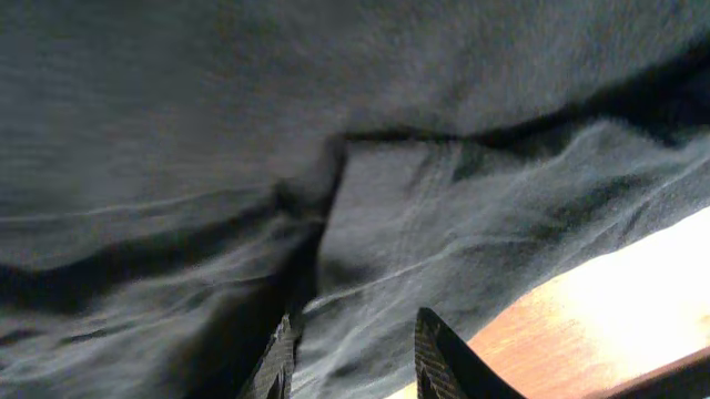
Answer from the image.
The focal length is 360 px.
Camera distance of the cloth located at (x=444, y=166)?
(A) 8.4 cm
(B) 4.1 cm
A
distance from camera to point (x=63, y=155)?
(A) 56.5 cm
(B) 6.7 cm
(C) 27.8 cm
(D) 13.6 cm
B
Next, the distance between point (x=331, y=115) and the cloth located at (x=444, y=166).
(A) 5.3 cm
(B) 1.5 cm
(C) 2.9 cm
C
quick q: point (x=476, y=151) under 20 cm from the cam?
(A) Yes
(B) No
A
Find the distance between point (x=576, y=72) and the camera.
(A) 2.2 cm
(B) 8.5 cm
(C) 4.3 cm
B
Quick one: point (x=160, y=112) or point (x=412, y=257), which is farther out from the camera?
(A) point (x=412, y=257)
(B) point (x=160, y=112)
A
